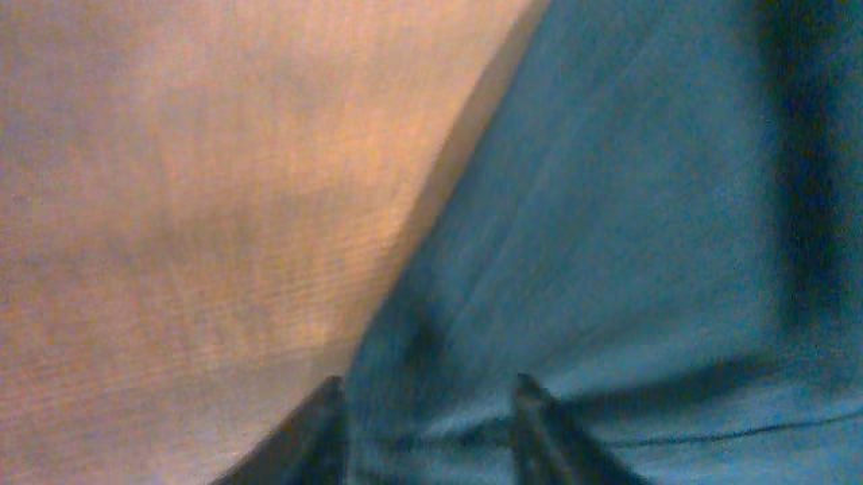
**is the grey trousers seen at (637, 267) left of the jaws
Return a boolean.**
False

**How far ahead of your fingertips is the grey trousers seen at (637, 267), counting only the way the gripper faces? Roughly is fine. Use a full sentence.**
The axial distance from the jaws to the grey trousers seen at (637, 267) is 4 centimeters.

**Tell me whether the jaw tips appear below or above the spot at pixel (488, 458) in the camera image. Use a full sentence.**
In the camera image, the jaw tips are above the spot at pixel (488, 458).

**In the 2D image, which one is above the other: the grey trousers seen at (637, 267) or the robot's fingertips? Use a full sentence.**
In the 2D image, the grey trousers seen at (637, 267) is above the robot's fingertips.

